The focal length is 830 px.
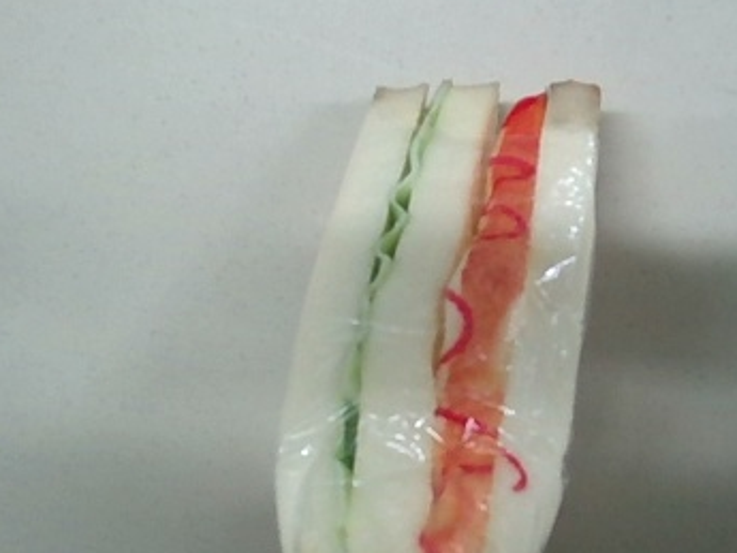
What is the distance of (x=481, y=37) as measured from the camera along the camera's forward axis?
195 mm

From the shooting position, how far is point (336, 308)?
0.143m

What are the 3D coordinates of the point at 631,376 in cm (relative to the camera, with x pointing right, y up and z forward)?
(6.7, -2.5, 20.3)

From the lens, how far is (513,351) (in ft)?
0.433

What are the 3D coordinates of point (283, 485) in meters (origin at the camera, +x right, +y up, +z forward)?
(-0.013, -0.032, 0.128)

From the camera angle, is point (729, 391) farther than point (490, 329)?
Yes

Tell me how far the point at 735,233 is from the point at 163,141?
0.143 meters

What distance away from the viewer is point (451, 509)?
11.9cm

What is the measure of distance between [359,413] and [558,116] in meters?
0.075

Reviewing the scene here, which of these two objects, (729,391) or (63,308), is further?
(63,308)

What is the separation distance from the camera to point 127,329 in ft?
0.756

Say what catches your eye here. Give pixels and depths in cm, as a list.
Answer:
- sandwich (441,445): 12.4 cm

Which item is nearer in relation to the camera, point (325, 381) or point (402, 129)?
point (325, 381)

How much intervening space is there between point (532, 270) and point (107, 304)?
132mm

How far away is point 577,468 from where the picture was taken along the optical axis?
0.692ft

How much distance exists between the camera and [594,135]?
161 millimetres

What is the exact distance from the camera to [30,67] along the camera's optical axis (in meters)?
0.220

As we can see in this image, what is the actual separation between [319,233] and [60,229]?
6.9 cm
